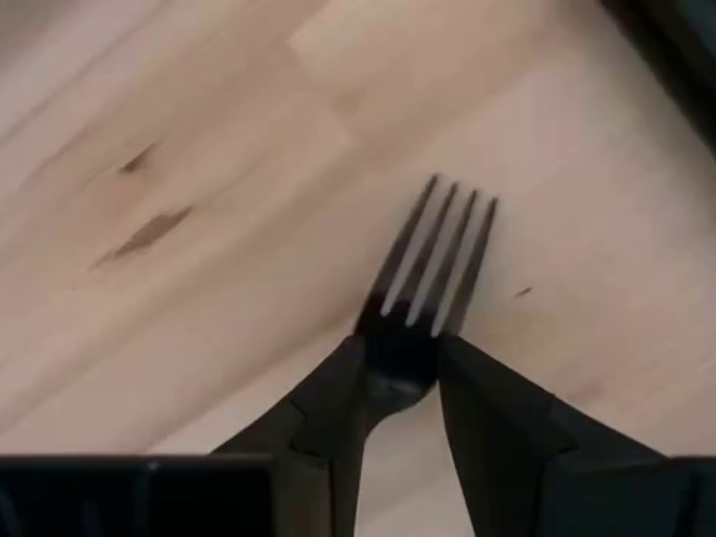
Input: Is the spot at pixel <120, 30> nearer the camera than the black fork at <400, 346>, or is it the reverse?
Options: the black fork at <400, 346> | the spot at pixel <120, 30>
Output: the black fork at <400, 346>
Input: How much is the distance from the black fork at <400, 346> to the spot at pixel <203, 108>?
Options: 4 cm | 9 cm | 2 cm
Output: 9 cm
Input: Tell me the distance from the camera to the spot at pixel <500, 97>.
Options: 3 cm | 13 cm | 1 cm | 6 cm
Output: 13 cm
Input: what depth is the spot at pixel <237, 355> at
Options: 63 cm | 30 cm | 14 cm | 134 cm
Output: 14 cm
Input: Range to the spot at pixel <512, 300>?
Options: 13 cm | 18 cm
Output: 13 cm
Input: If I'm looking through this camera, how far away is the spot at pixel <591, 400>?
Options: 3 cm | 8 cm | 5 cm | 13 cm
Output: 13 cm
